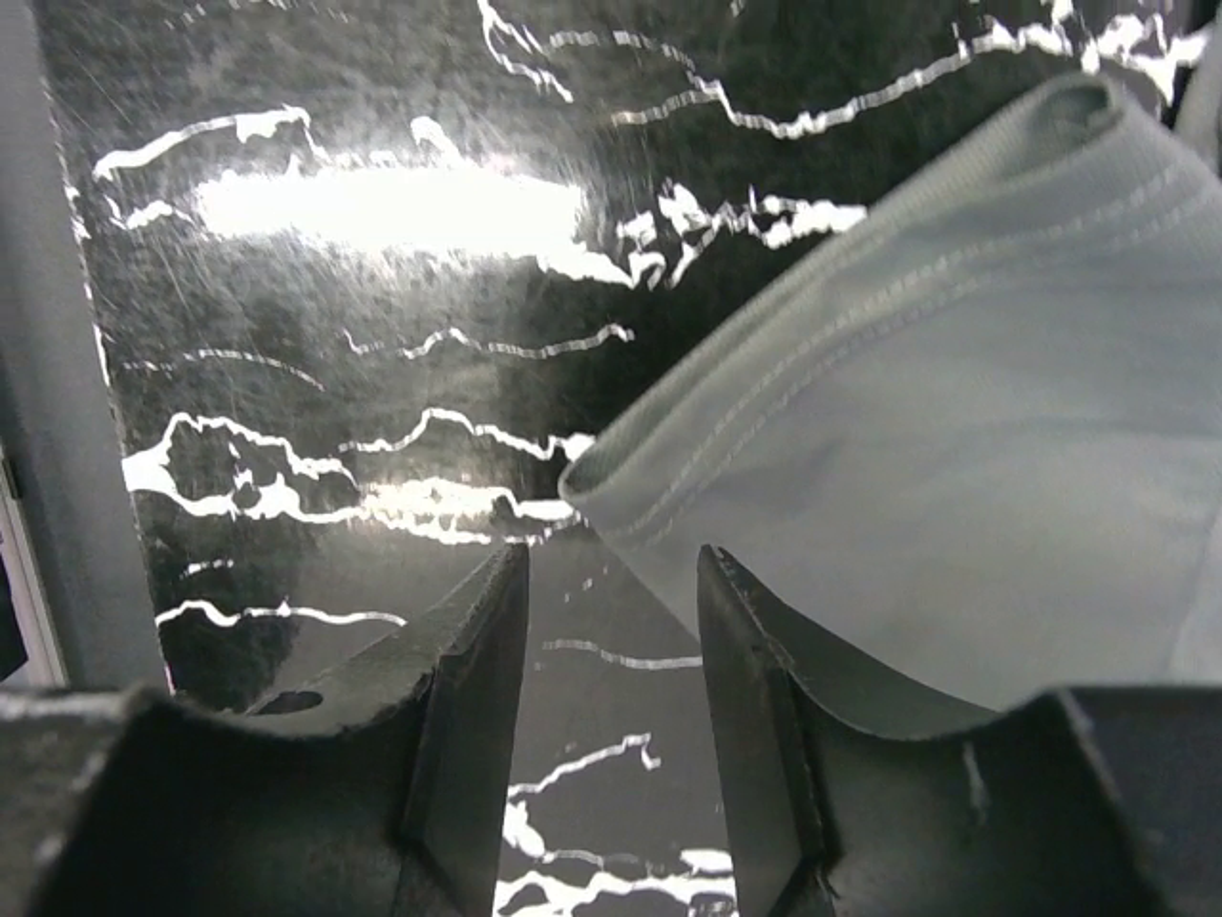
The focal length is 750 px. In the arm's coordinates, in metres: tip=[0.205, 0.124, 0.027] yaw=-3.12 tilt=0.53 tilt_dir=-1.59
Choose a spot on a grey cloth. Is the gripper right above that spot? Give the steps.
Grey cloth: at (948, 434)
Going straight down, the gripper lands at: (608, 525)
Error right in the image ≈ 0.073 m
Error up in the image ≈ 0.019 m
Image right, in the arm's axes = (cos(yaw), sin(yaw)) = (cos(-3.12), sin(-3.12)) = (-1.000, -0.022)
Image up, in the arm's axes = (-sin(yaw), cos(yaw)) = (0.022, -1.000)
Move = error right * image right + error up * image up = 0.073 * (-1.000, -0.022) + 0.019 * (0.022, -1.000) = (-0.073, -0.021) m
Target = tip + move = (0.205, 0.124) + (-0.073, -0.021) = (0.132, 0.103) m
Length of the move = sqrt((-0.073)^2 + (-0.021)^2) = 0.076 m
Lined up (within 0.02 m)? 0.076 >= 0.02, so no
